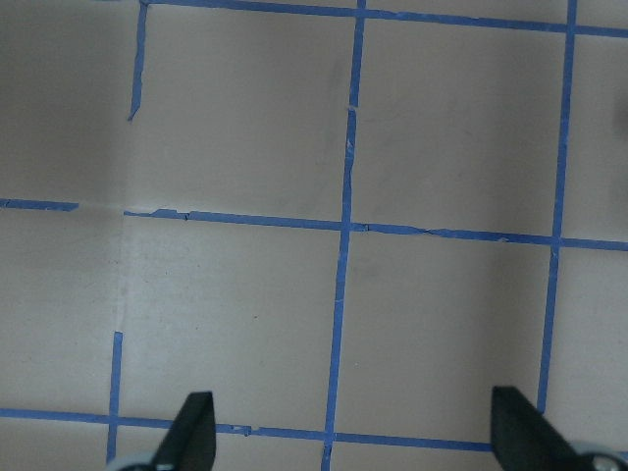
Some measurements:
The actual distance between the surface at x=477, y=270 and the surface at x=233, y=236 is close to 27.9 centimeters.
The surface at x=187, y=259 has a depth from the camera of 51.8 centimeters.
Along the camera's viewing axis, the surface at x=553, y=82 is 51.2 centimeters out.
The distance from the camera to the surface at x=304, y=157 is 51.5 centimeters.
